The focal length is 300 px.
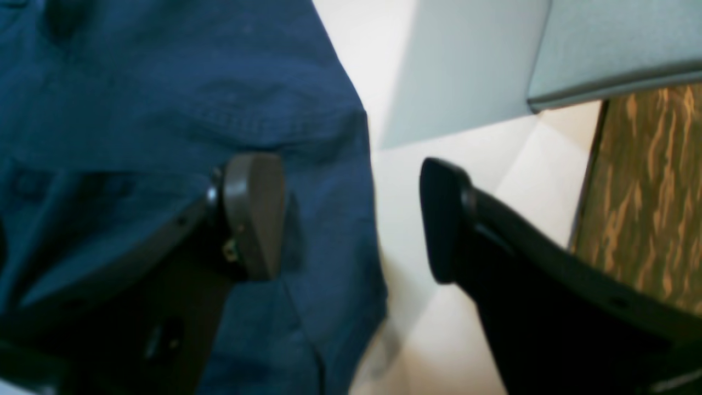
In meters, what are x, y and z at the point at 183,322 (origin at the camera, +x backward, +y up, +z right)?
(-0.071, -0.029, -0.040)

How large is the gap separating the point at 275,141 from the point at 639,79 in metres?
0.241

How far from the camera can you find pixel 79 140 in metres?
0.169

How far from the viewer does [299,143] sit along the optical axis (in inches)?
8.09

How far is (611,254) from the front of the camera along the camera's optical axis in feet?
1.080

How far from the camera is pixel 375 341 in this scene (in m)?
0.244

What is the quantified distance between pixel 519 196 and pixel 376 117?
159 millimetres

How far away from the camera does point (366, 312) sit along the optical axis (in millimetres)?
238

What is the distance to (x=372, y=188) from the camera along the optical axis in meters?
0.231

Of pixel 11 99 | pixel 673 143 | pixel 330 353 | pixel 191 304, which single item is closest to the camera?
pixel 191 304

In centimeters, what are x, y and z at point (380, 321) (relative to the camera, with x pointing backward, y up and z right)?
(-24.3, -10.0, 2.3)

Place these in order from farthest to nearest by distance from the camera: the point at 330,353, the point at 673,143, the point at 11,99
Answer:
the point at 673,143
the point at 330,353
the point at 11,99

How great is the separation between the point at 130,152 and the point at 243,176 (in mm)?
142

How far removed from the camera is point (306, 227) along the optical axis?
0.217m

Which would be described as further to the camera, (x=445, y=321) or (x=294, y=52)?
(x=445, y=321)

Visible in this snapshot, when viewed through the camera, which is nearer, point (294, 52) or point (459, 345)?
point (294, 52)

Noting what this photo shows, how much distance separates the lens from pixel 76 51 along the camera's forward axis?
0.166 metres

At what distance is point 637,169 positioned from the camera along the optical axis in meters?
0.333

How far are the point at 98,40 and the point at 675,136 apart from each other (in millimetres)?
564

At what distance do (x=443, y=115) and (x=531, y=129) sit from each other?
0.096 m

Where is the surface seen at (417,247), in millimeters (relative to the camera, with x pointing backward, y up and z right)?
(-249, -41, 54)

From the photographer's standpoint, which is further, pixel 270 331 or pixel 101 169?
pixel 270 331

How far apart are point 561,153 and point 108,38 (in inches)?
14.54
